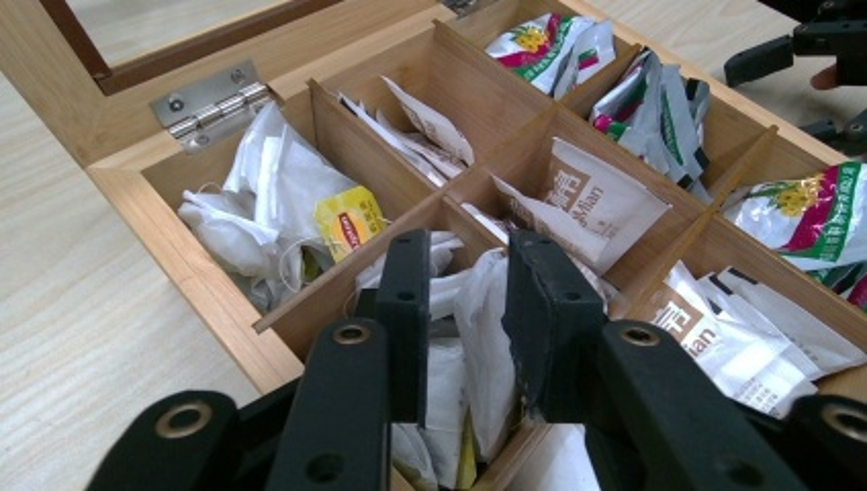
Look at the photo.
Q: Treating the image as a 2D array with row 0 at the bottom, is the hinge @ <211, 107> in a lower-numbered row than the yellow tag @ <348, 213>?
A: no
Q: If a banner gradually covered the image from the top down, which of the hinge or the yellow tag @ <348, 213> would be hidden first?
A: the hinge
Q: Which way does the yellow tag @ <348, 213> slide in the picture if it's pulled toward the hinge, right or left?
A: left
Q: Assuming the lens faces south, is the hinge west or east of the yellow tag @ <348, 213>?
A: east
